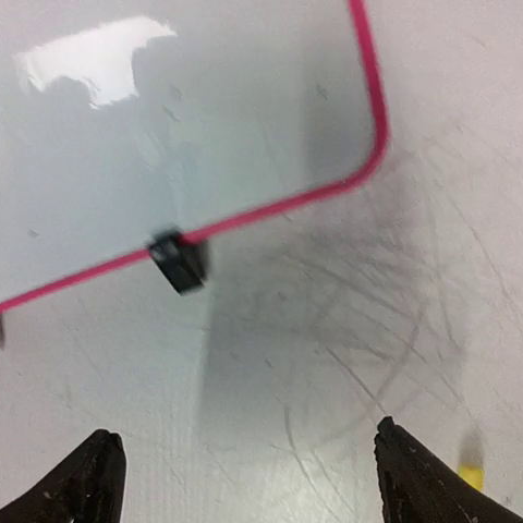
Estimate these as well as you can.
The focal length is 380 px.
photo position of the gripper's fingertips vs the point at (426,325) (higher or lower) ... lower
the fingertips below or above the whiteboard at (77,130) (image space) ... below
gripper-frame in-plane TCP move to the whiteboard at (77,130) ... 6.6 centimetres to the left; 7.6 centimetres up
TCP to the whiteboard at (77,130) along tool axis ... 7.5 centimetres
